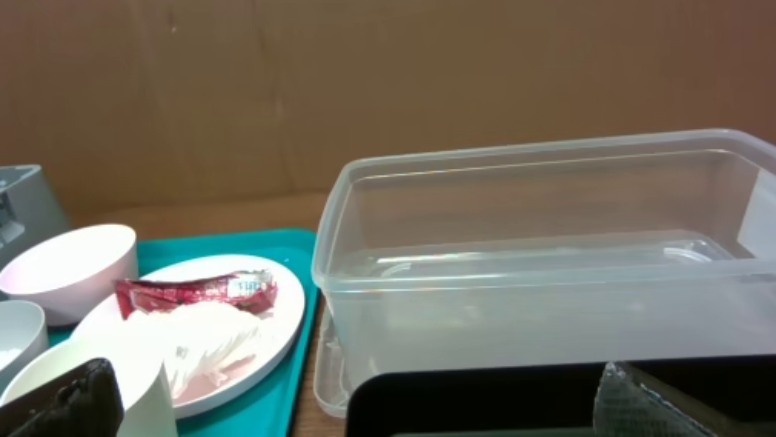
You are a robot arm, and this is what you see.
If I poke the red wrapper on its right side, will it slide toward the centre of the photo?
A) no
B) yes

A) no

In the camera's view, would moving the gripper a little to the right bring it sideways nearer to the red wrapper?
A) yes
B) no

B) no

